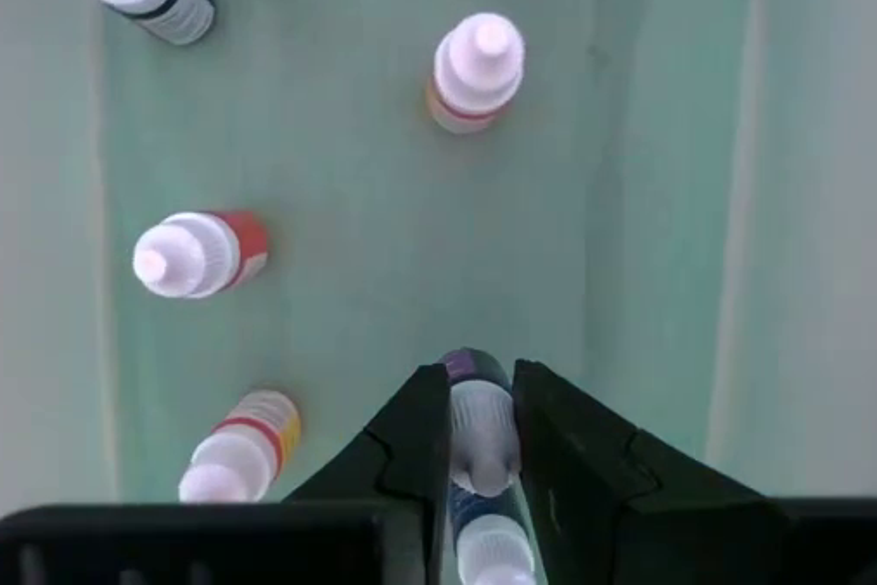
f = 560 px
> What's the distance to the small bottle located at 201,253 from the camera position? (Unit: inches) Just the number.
4.4
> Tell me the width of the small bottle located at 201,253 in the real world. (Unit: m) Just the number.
0.017
